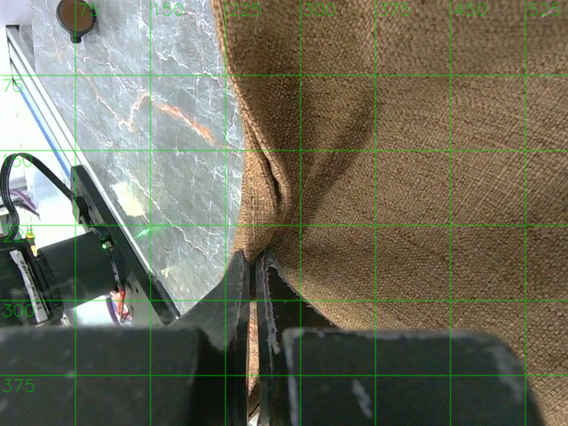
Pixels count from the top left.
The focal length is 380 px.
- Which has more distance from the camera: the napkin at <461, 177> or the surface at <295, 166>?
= surface at <295, 166>
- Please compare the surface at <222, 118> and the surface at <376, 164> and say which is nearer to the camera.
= surface at <376, 164>
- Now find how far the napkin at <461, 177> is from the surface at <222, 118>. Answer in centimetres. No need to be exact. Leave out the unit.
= 12
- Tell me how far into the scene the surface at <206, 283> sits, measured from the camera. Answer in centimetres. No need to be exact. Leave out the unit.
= 26
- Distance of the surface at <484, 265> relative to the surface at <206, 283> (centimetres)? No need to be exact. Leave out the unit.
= 19
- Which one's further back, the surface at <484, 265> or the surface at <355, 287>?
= surface at <355, 287>
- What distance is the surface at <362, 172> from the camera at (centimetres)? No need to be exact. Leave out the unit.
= 13
